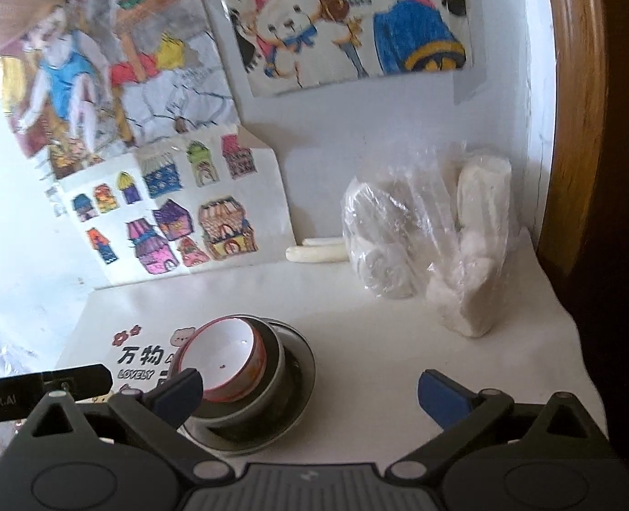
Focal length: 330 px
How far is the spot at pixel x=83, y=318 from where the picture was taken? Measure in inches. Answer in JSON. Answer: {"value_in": 20.2}
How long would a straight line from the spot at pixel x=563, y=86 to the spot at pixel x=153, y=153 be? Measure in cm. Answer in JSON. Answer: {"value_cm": 50.4}
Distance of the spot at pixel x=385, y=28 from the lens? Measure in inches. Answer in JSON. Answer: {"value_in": 12.2}
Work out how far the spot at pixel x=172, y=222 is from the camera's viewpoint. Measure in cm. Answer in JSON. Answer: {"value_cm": 47.6}
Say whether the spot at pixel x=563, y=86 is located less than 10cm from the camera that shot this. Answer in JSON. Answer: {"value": false}
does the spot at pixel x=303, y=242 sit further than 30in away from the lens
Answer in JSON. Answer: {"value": false}
